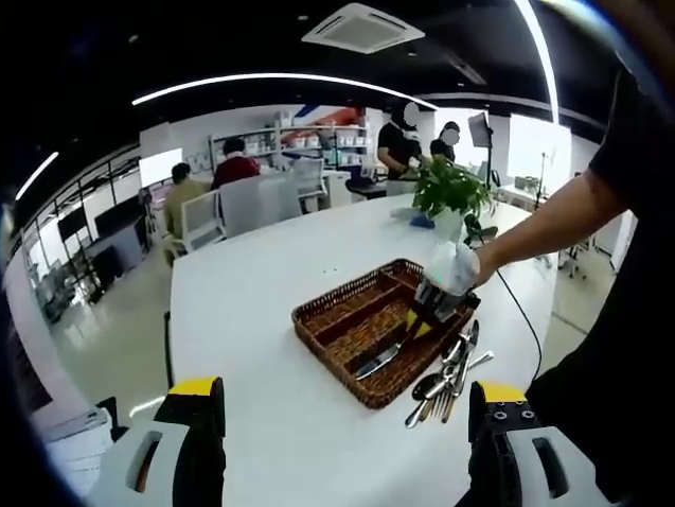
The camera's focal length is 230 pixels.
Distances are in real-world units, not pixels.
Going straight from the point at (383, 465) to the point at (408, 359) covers 20.3 centimeters.
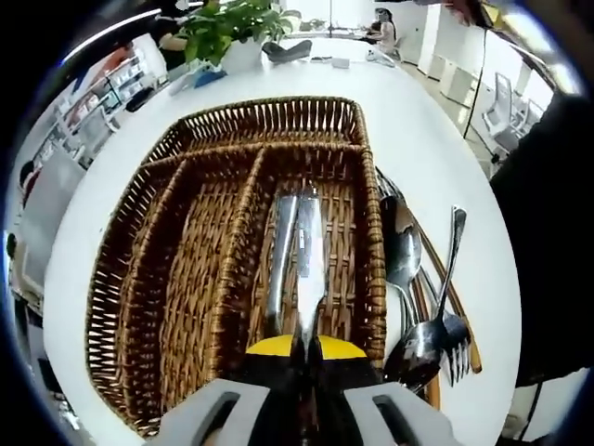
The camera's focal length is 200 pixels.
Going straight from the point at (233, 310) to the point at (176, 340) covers 7.6 centimeters.
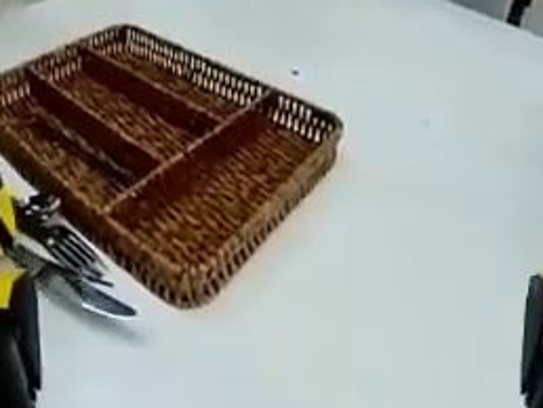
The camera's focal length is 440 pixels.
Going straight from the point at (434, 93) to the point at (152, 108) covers 41.5 centimeters.
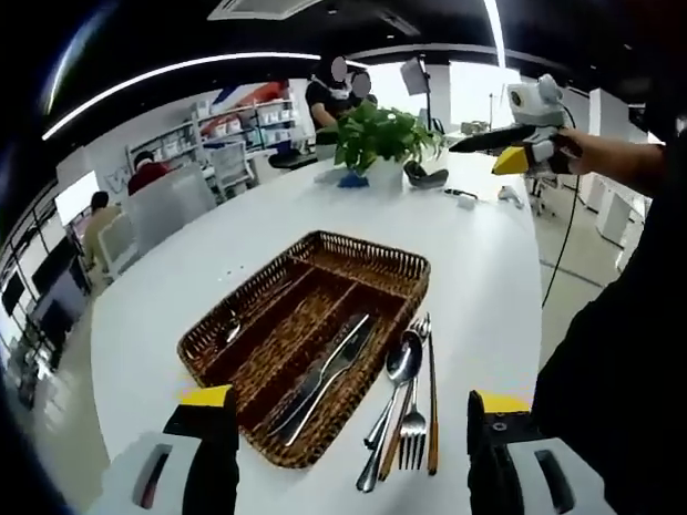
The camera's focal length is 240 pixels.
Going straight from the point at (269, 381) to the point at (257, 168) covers 289.0 centimeters.
